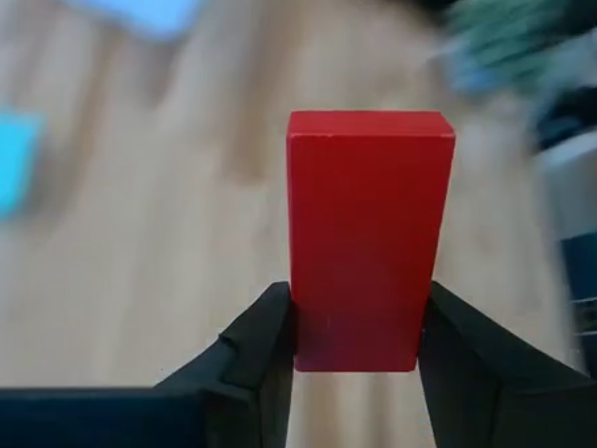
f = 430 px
Input: What depth does the camera see the red bar at x=369, y=240 at?
Output: 0.087 meters
Input: At what distance from the camera does the point at x=12, y=225 appear?
Output: 0.264 meters
Input: From the camera, how far is the point at x=306, y=407?
Output: 0.318 meters
Input: How much further from the lens than the point at x=473, y=353 is the point at x=574, y=31?
Output: 0.458 meters
Input: Need depth of the point at x=267, y=177 from the camera.
Output: 0.374 meters
